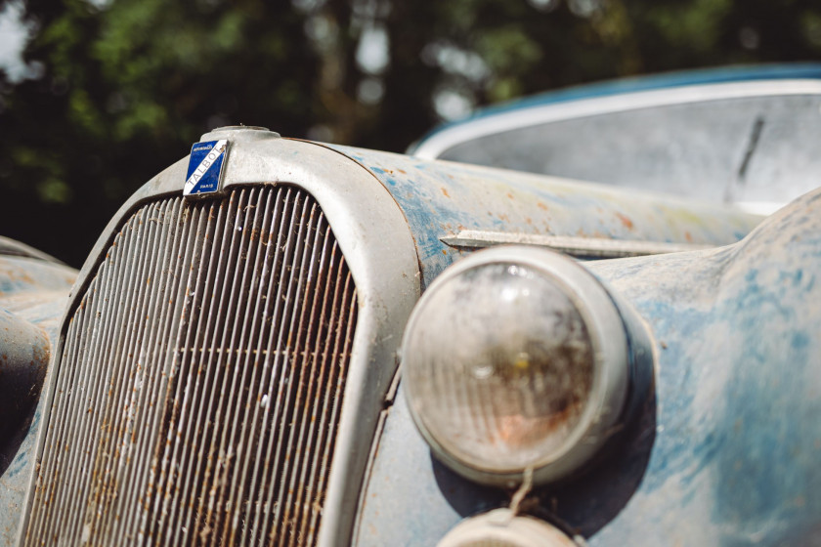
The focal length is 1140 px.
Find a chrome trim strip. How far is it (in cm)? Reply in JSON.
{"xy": [568, 243], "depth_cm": 151.4}
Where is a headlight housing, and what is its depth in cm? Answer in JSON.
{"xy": [515, 364], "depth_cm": 105.6}
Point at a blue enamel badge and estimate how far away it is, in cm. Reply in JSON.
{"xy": [205, 167], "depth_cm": 138.6}
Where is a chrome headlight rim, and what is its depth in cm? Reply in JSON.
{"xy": [602, 355], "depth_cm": 104.2}
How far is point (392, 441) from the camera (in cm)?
120.0
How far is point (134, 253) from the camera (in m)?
1.445
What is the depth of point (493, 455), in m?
1.071
